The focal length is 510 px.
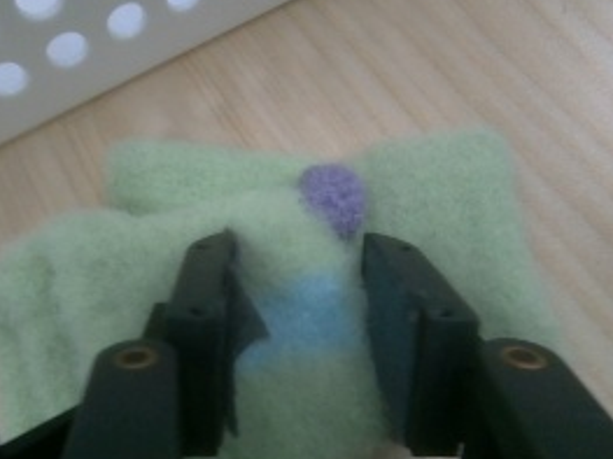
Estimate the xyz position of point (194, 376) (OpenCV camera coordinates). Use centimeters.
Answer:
(-1.6, 2.1, 7.2)

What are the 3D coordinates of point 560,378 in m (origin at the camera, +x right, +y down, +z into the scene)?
(0.032, 0.019, 0.067)

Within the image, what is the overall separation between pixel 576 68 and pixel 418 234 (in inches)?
3.00

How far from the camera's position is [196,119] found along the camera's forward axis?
0.135 metres

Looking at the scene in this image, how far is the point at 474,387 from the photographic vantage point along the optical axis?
0.233ft

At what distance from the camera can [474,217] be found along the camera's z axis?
5.12 inches

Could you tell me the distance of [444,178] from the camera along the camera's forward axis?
0.443ft

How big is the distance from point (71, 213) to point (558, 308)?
12.2 cm

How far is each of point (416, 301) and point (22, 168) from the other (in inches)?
4.20

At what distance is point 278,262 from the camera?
9.9cm

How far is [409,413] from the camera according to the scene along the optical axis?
0.078 meters

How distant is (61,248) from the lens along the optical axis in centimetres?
10.0

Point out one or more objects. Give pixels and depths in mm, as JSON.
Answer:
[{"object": "folded pale-green fleece cloth", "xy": [271, 348], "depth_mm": 93}]

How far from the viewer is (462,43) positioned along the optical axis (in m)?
0.148

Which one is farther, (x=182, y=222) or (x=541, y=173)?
(x=541, y=173)

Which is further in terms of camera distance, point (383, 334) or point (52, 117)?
point (52, 117)

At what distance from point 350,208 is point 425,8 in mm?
78

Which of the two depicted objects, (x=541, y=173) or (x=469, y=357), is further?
(x=541, y=173)
